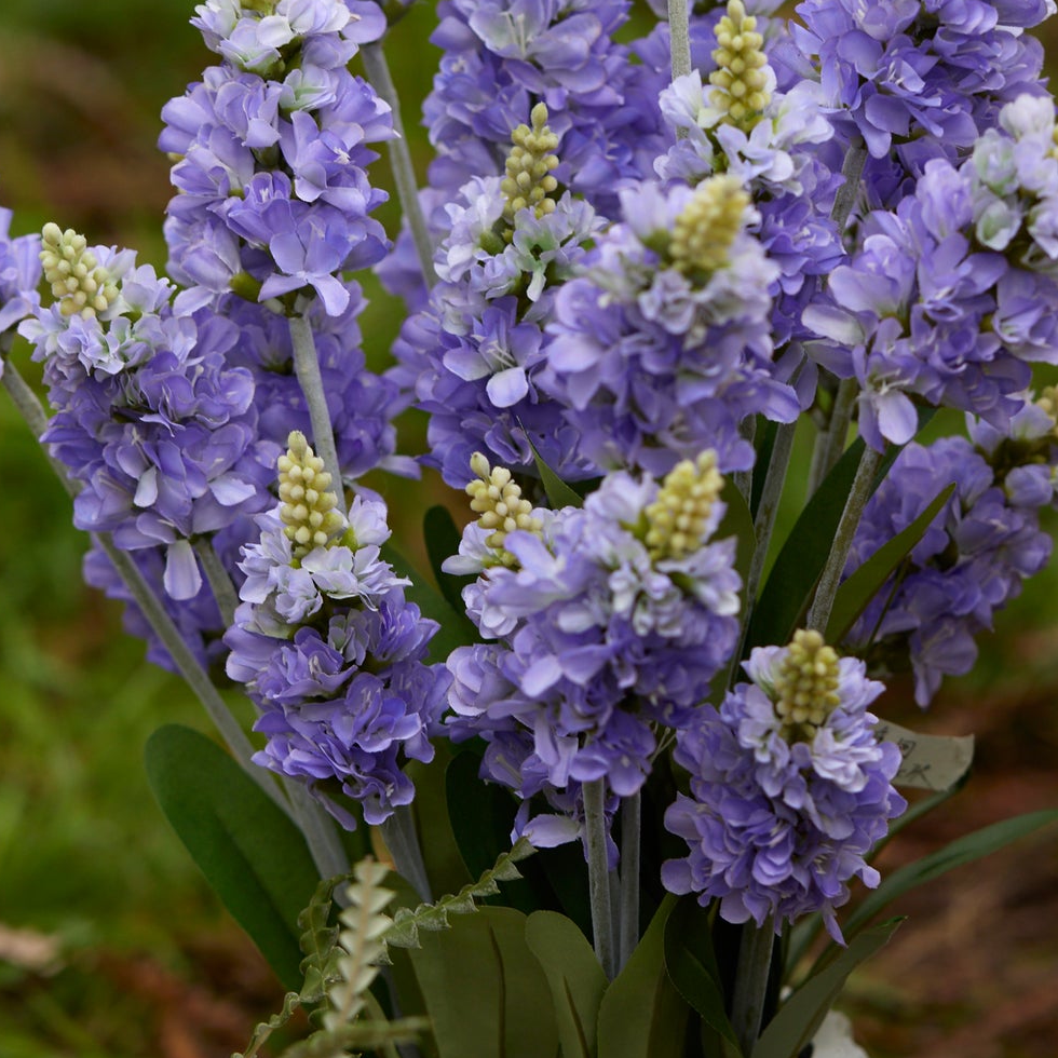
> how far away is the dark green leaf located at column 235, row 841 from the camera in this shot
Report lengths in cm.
around 76.6 centimeters
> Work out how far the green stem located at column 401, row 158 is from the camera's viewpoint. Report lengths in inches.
around 29.5 inches
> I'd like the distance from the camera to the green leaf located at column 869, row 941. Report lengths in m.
around 0.723 meters
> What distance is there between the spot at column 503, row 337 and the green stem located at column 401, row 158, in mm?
around 76 millimeters
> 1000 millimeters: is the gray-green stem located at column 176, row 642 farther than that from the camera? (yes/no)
no
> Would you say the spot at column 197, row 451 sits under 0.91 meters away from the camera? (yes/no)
yes
